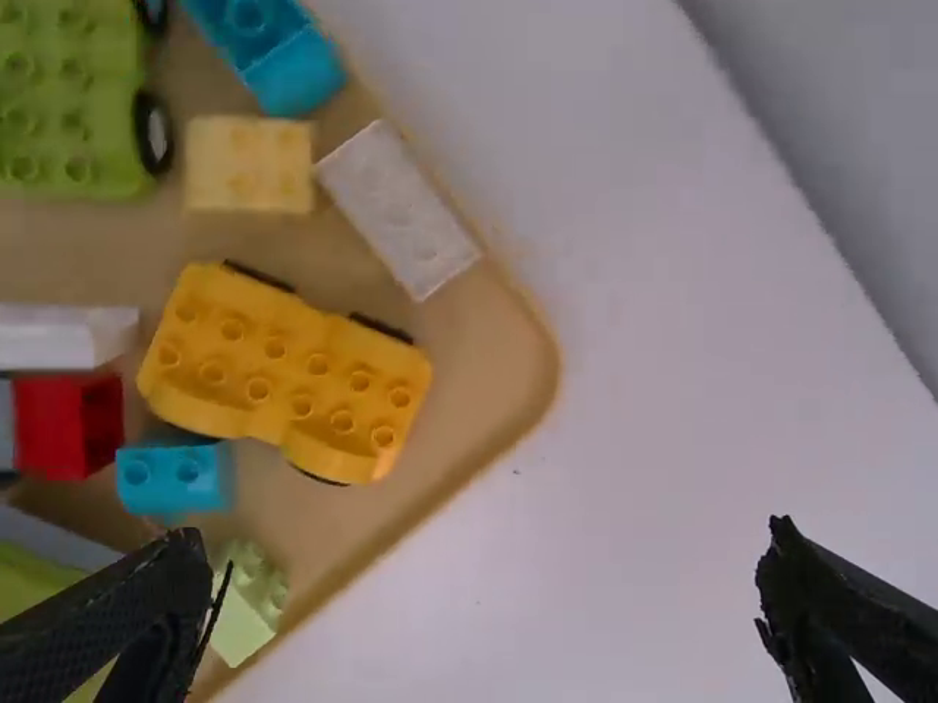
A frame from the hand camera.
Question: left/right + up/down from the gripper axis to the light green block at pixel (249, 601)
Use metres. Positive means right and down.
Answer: (-0.085, 0.099)

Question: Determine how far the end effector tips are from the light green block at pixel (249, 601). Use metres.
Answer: 0.152

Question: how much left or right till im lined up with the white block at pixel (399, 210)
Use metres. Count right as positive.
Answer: -0.032

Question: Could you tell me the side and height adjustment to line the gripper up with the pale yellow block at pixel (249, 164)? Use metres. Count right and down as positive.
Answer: (-0.083, -0.045)

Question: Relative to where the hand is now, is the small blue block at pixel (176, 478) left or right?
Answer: left

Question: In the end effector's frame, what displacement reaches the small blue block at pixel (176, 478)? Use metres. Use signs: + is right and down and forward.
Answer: (-0.105, 0.050, 0.086)

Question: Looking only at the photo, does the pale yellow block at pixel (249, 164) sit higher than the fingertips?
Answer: yes

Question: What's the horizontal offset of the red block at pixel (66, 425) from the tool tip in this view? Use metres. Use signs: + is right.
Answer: -0.139

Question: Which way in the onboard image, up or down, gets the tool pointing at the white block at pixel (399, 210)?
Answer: up

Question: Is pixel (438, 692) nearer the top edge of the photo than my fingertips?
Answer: no

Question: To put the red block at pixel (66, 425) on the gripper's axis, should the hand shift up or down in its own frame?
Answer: down

